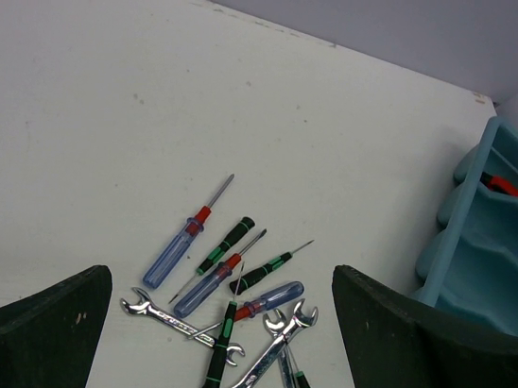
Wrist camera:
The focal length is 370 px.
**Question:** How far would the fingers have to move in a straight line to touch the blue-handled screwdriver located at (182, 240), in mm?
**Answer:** 281 millimeters

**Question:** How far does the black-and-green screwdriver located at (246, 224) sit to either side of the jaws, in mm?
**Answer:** 20 millimeters right

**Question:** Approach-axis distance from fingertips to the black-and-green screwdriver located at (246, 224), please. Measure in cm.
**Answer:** 22.0 centimeters

